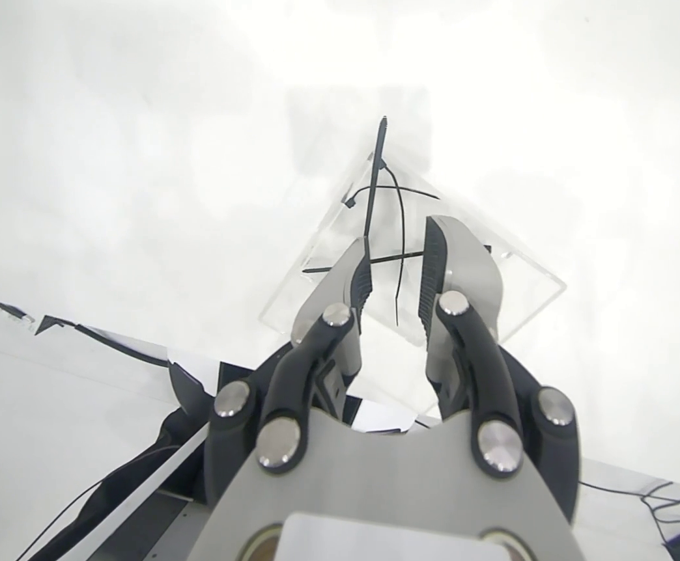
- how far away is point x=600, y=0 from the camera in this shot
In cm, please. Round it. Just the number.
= 8
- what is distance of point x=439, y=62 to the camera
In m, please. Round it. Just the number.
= 0.11
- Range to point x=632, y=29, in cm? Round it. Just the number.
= 8
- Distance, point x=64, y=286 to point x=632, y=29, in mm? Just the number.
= 330
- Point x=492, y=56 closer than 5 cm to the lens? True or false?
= false
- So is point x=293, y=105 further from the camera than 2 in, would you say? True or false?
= true
